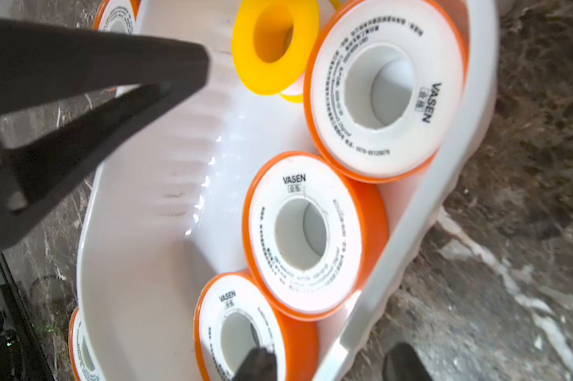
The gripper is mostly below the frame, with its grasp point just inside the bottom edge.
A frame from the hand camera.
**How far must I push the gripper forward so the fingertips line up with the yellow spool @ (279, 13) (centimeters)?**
Estimated 12.9 cm.

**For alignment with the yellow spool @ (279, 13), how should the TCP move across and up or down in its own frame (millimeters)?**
Move 27 mm left and 67 mm up.

